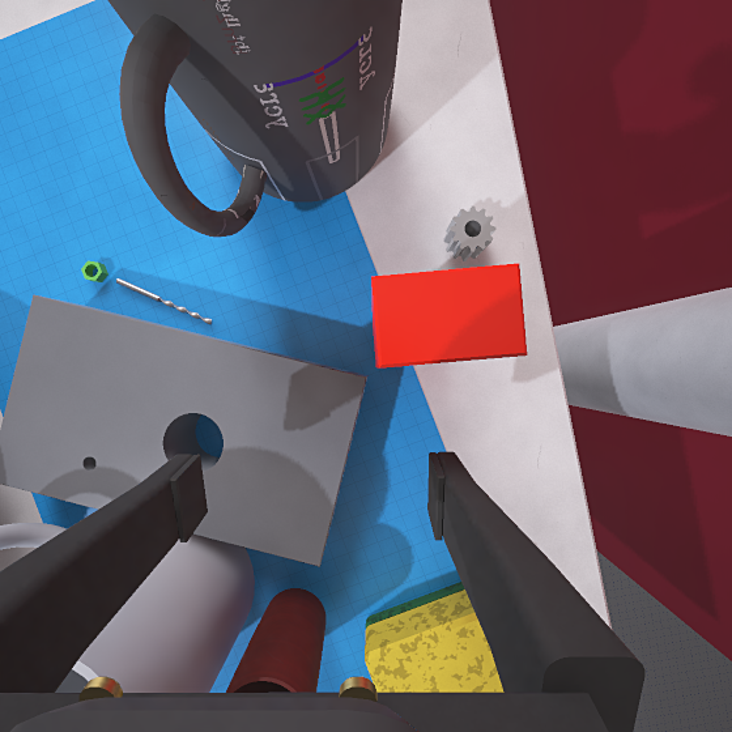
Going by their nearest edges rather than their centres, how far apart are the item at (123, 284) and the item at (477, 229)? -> Roughly 12.8 cm.
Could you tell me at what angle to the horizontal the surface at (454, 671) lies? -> Roughly 0°.
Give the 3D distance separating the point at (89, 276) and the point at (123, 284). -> Roughly 1.8 cm.
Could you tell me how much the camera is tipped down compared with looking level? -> Roughly 89°.
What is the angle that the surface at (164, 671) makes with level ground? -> Roughly 90°.
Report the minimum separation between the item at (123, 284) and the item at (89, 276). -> Roughly 0.7 cm.
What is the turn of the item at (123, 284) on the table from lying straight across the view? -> Roughly 24°.
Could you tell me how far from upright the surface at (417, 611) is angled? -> Roughly 2°.
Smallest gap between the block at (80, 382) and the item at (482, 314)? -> Roughly 0.6 cm.
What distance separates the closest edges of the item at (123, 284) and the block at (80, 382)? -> Roughly 0.6 cm.
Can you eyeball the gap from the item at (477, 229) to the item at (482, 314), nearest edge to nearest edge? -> Roughly 3.2 cm.
